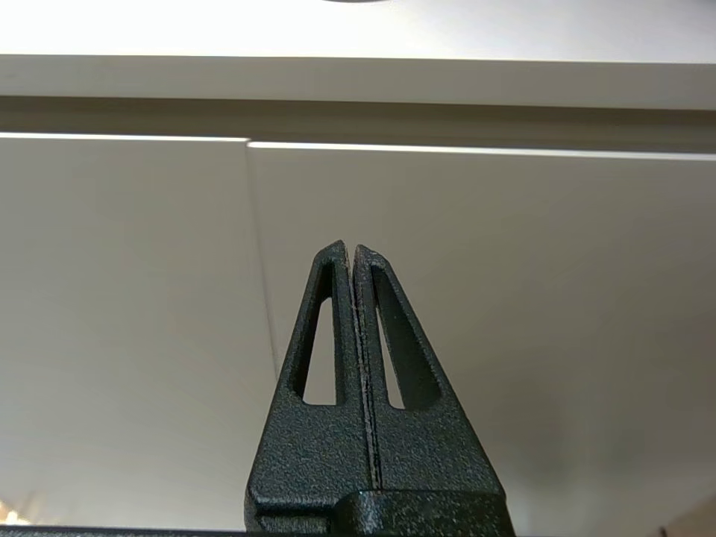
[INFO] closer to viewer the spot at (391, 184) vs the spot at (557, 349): spot at (391, 184)
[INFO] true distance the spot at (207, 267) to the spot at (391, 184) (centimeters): 14.4
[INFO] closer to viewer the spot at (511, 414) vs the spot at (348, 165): spot at (348, 165)
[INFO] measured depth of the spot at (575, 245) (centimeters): 32.6
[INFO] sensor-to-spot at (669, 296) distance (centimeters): 35.7
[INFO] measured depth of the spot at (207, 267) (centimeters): 34.0
